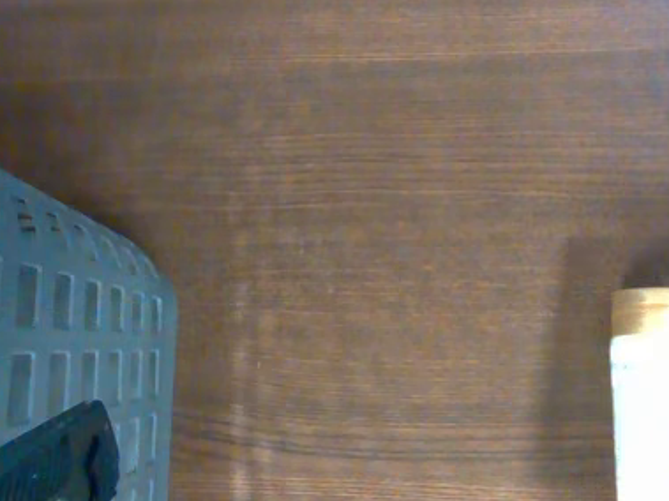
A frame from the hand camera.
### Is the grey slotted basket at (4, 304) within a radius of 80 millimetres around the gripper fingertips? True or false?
False

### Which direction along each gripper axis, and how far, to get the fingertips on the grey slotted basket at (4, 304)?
Left 151 millimetres, then down 50 millimetres, then forward 111 millimetres

